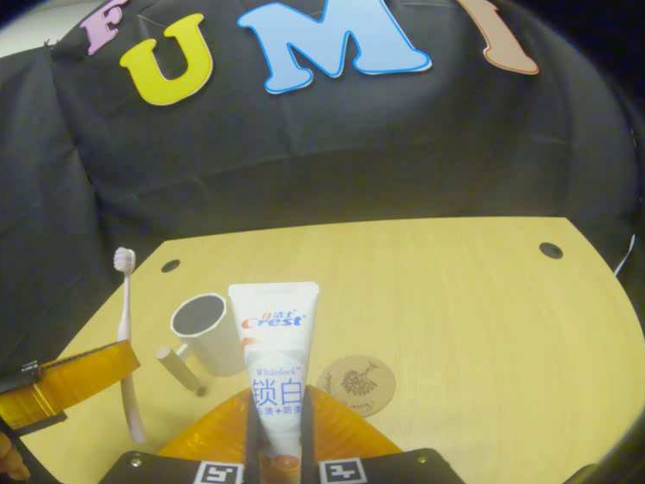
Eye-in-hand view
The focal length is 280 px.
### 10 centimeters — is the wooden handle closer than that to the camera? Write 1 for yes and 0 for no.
0

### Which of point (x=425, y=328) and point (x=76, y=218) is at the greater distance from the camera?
point (x=76, y=218)

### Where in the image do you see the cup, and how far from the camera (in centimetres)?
(x=208, y=333), 28.3 centimeters

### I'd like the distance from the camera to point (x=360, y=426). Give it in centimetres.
approximately 8.9 centimeters

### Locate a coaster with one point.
(x=355, y=380)

